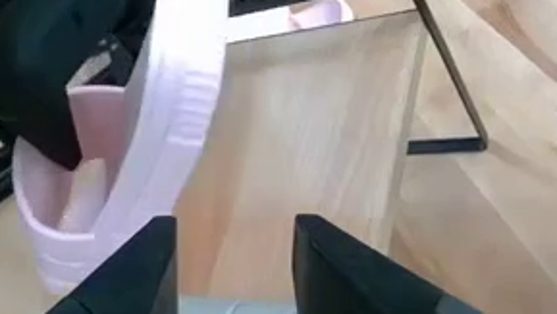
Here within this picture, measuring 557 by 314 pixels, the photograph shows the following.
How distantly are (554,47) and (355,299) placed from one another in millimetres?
478

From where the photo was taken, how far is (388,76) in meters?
0.36

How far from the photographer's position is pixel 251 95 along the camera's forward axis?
1.334ft

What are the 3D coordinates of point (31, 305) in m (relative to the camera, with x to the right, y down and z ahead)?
(-0.254, 0.154, 0.620)

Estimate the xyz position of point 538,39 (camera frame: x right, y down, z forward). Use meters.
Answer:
(0.198, -0.091, 0.513)

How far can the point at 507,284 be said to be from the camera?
1.393 feet

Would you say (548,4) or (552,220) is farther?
(548,4)

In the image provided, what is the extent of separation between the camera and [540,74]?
0.50m

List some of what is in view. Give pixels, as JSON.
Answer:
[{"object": "pale pink slide", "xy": [135, 114]}]

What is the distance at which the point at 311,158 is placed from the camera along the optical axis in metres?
0.35

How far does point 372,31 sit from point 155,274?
0.33 metres

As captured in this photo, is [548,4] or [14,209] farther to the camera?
[14,209]

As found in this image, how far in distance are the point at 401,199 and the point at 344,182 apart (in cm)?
16.7

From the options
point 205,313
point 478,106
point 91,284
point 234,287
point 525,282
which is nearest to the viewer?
point 91,284

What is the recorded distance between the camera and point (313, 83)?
38.5 centimetres

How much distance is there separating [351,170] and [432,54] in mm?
249

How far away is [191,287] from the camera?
343 millimetres

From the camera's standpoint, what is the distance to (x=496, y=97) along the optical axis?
0.50 metres
